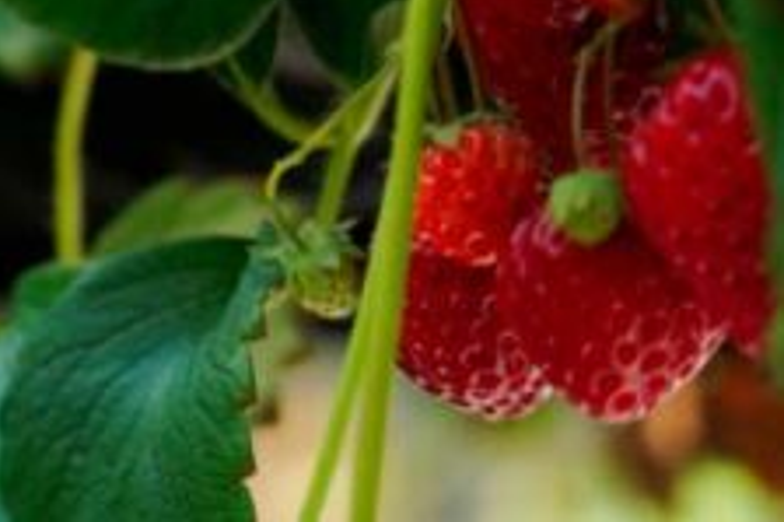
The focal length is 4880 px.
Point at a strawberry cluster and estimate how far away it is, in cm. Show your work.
Location: (589, 261)
Endpoints: (400, 359), (761, 169)
Span in pixels = √((761 - 400)² + (359 - 169)²) = 408 px
Physical span ≈ 5.5 cm
Depth = focal length · physical span / span in pixels = 4880 · 5.5 / 408 = 65.8 cm
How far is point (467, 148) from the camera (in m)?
0.673
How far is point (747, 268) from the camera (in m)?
0.618
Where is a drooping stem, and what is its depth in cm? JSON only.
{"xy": [414, 99], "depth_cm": 64.7}
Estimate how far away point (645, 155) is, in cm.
62.7
